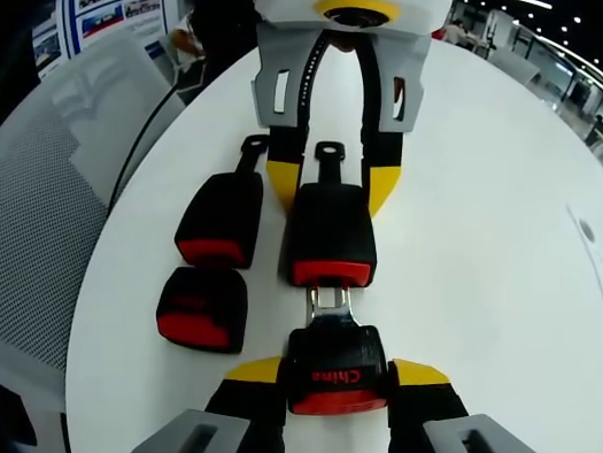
[request] How far is the spot at (205, 104) from where the picture was taken (cm)? Leave out the unit.
[reply] 33.7
[request] What is the depth value of the spot at (517, 224) (cm)? Leave out the unit.
[reply] 18.1
[request] Pick the farther one: the spot at (159, 71) or the spot at (482, 389).
[reply] spot at (159, 71)
[request] Is the spot at (380, 362) set back farther from the camera than the spot at (325, 273)?
[reply] No.
[request] At what distance from the camera does the spot at (199, 391) appear (cm)? Leave out the unit.
[reply] 11.7
[request] how far away is the spot at (159, 71) from the spot at (205, 104)
Give it in cm. Leave out the unit.
[reply] 10.8
[request] Could you work out the distance between the spot at (482, 389) and the spot at (325, 273) (cm)? Leave out the unit.
[reply] 13.9
